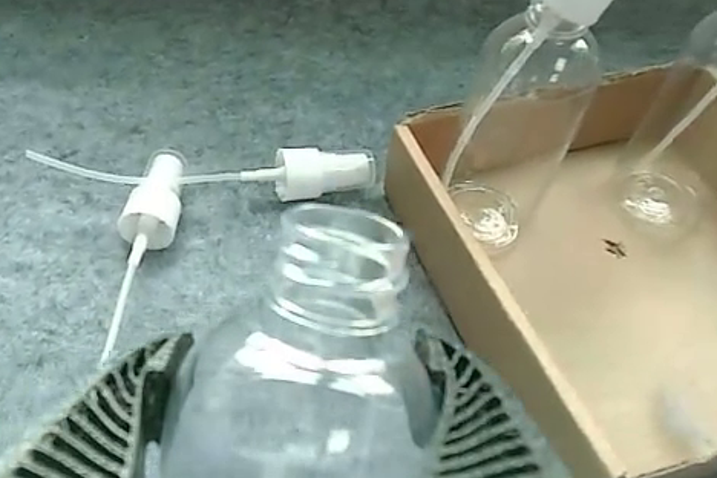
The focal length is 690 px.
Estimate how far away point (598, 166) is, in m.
0.326
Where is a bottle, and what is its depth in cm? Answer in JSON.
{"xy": [540, 74], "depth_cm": 23.1}
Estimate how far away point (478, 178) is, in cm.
26.9
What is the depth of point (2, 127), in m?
0.334
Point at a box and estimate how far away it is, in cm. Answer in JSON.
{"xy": [612, 327], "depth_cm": 27.0}
